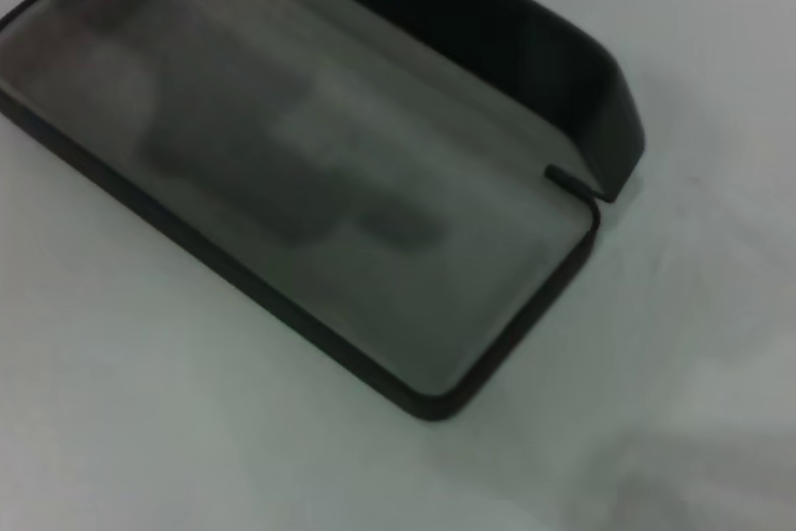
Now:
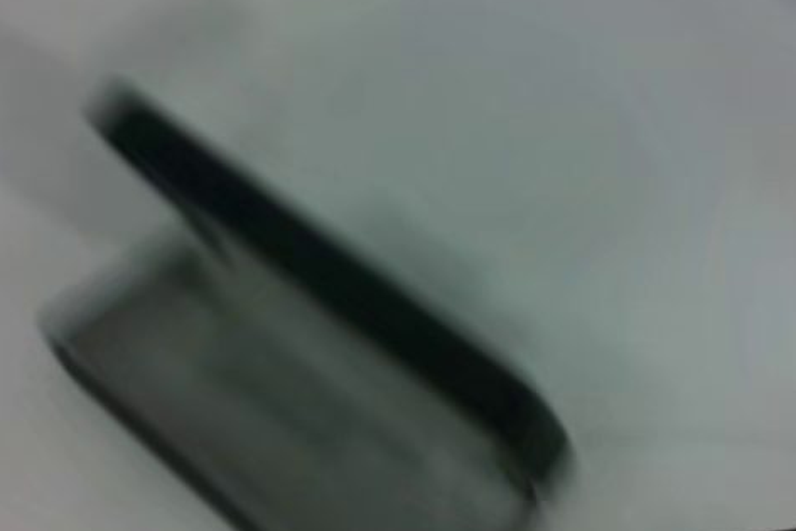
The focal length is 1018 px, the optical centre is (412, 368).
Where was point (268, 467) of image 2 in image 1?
[265, 206]
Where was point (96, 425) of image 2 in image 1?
[47, 173]
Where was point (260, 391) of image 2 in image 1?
[241, 111]
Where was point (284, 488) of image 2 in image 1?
[287, 229]
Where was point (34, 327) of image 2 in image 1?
out of view
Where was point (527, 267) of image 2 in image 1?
out of view
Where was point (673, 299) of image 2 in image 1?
out of view
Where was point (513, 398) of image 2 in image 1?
[582, 77]
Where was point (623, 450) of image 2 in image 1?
[698, 140]
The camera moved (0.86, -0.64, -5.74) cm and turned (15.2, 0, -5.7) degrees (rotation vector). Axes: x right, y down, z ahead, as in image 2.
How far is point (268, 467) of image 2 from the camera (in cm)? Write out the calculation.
Match in image 1: (265, 206)
Lens distortion: small
Without the rotation = (265, 206) rotated by (-15.2, 0, 5.7) degrees = (270, 464)
Parallax in y = 464 - 467 = -3 px, too small to triangulate
Estimated depth: about 32.2 cm
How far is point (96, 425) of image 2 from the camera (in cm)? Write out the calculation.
Match in image 1: (47, 173)
Lens distortion: small
Without the rotation = (47, 173) rotated by (-15.2, 0, 5.7) degrees = (62, 411)
Parallax in x = 62 - 96 = -34 px
Pixels from centre = 62 - 412 = -350 px
Depth = (focal length * move right - pixels from centre * move ahead) / parallax = (1018 * 0.86 - (-350) * (-5.74)) / (-34) = (875.48 - 2009) / (-34) = -1133.52 / (-34) = 33.3 cm
